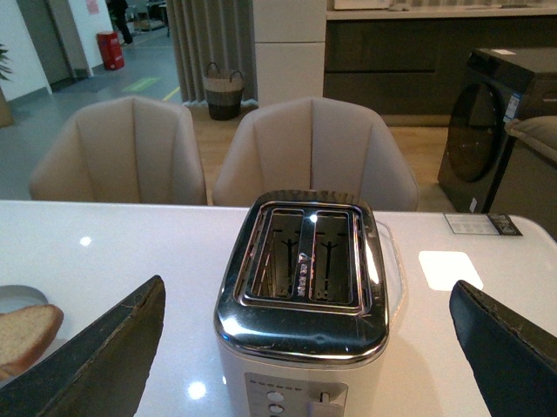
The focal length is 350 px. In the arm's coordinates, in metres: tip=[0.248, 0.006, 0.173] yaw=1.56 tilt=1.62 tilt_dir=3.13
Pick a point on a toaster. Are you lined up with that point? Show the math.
Toaster: pixel (305, 287)
Spot straight below the gripper: below the picture
Offset right in the picture ≈ 0.012 m
Offset up in the picture ≈ 0.173 m
Picture right, in the arm's axes = (cos(yaw), sin(yaw)) = (cos(1.56), sin(1.56)) = (0.011, 1.000)
Picture up, in the arm's axes = (-sin(yaw), cos(yaw)) = (-1.000, 0.011)
Move = offset right × picture right + offset up × picture up = 0.012 × (0.011, 1.000) + 0.173 × (-1.000, 0.011) = (-0.173, 0.014) m
New position = tip + move = (0.248, 0.006) + (-0.173, 0.014) = (0.075, 0.020) m
Length of the move = √((-0.173)² + 0.014²) = 0.174 m
Lined up (within 0.02 m)? 0.174 ≥ 0.02, so no
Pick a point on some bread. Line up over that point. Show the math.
Bread: pixel (26, 330)
Spot straight below the gripper: below the picture
Offset right in the picture ≈ -0.310 m
Offset up in the picture ≈ 0.215 m
Picture right, in the arm's axes = (cos(yaw), sin(yaw)) = (cos(1.56), sin(1.56)) = (0.011, 1.000)
Picture up, in the arm's axes = (-sin(yaw), cos(yaw)) = (-1.000, 0.011)
Move = offset right × picture right + offset up × picture up = -0.310 × (0.011, 1.000) + 0.215 × (-1.000, 0.011) = (-0.218, -0.308) m
New position = tip + move = (0.248, 0.006) + (-0.218, -0.308) = (0.030, -0.302) m
Length of the move = √((-0.218)² + (-0.308)²) = 0.377 m
Already lined up (within 0.02 m)? 0.377 ≥ 0.02, so no
